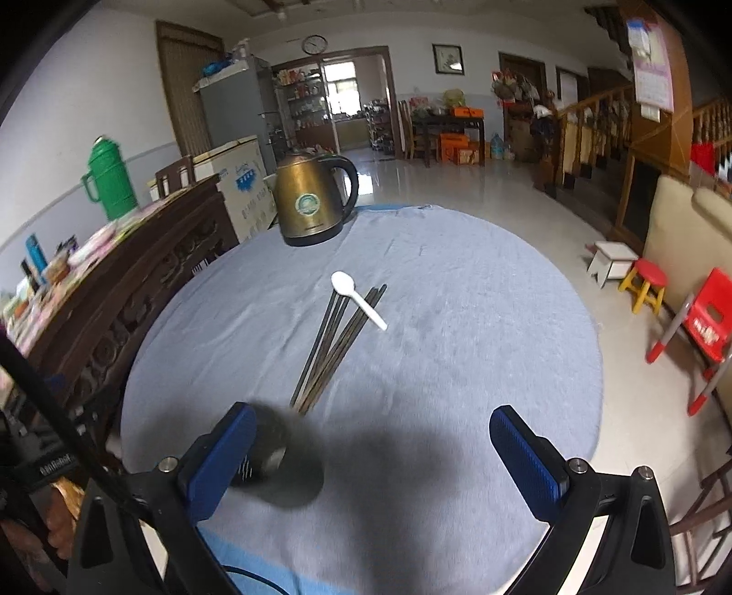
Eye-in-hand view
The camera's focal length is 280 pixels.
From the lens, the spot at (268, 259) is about 0.62 meters away.
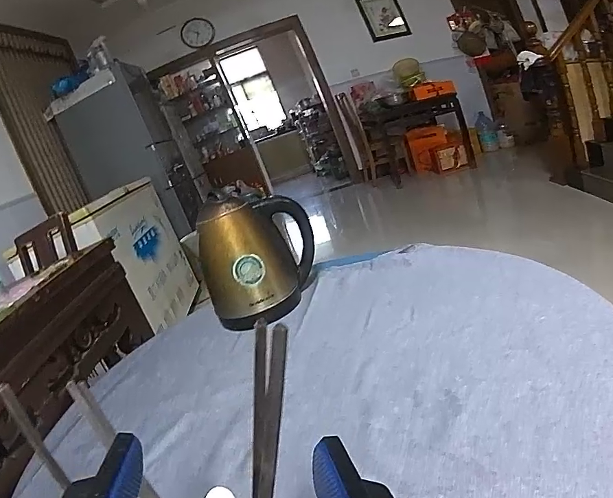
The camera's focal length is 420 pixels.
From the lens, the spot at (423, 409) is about 0.37 meters away.
